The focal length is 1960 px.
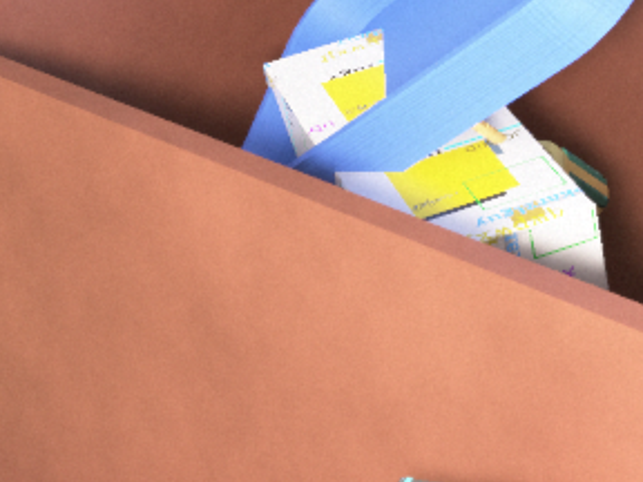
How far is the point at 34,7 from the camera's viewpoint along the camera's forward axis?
831 mm

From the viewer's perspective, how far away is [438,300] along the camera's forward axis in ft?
1.910

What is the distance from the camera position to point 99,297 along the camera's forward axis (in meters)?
0.716

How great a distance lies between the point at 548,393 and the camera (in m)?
0.561

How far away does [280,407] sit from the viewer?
65.8 centimetres

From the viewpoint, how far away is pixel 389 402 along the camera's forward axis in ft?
2.018
